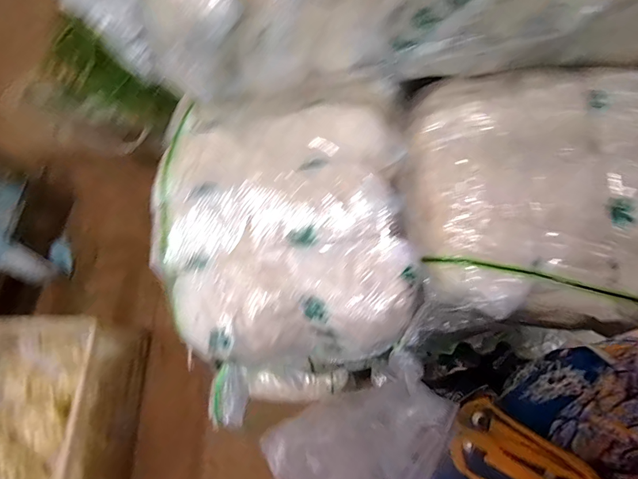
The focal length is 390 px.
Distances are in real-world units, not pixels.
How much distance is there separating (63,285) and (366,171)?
1.371 metres

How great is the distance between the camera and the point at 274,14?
0.319 metres

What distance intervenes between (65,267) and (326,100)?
1347 millimetres

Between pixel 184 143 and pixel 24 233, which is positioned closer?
pixel 184 143

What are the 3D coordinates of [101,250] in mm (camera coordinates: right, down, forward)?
(-831, 43, 1485)

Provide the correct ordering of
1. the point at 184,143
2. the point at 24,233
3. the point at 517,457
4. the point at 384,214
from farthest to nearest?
the point at 24,233 > the point at 184,143 > the point at 384,214 > the point at 517,457

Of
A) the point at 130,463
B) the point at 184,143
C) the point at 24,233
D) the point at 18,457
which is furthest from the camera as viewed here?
the point at 24,233

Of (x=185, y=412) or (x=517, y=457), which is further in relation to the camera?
(x=185, y=412)

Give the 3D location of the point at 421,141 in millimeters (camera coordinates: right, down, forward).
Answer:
(114, -109, 430)

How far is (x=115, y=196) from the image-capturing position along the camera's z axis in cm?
156.0

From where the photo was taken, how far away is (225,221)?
0.382 m

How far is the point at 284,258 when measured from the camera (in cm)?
36.9

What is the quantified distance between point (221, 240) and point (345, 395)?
0.364 metres

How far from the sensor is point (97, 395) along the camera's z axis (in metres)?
1.105

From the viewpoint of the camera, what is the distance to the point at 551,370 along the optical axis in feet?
1.021

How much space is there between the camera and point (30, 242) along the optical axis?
1.311m

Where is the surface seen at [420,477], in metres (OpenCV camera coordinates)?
(0.120, 0.280, 0.457)

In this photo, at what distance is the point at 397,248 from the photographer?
35.4 cm

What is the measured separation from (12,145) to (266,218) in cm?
141.5

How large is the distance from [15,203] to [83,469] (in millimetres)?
870

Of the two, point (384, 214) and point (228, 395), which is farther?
point (228, 395)

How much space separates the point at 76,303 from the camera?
4.451 ft

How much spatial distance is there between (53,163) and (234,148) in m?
1.364
